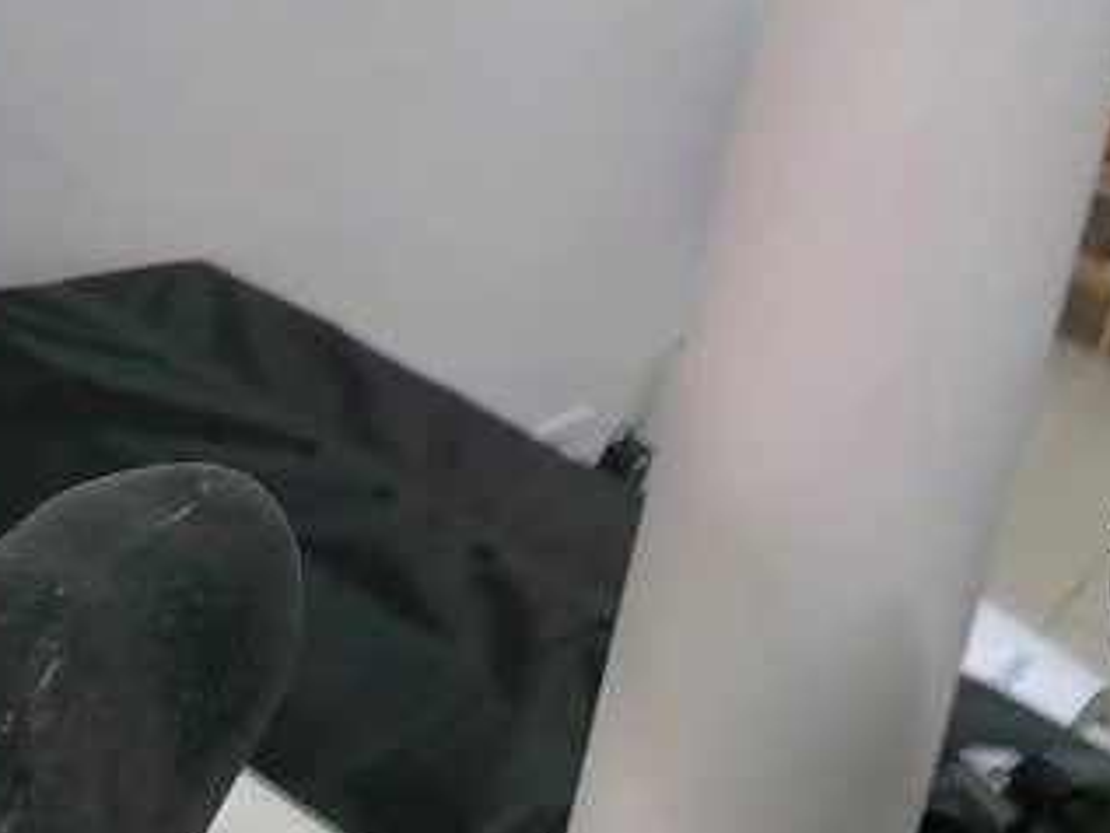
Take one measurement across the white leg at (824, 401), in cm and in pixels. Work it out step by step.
Real span ≈ 3.1 cm
Endpoints: (689, 366), (1014, 450)
Span in the image = sqrt((1014 - 689)^2 + (450 - 366)^2) = 336 px
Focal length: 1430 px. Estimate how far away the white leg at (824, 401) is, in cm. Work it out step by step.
Depth = focal length * real span / span in the image = 1430 * 3.1 / 336 = 13.2 cm
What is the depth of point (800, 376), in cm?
12.7
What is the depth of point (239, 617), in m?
0.091
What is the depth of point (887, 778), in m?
0.136
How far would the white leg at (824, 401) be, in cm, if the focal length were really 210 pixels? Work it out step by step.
Depth = focal length * real span / span in the image = 210 * 3.1 / 336 = 1.9 cm
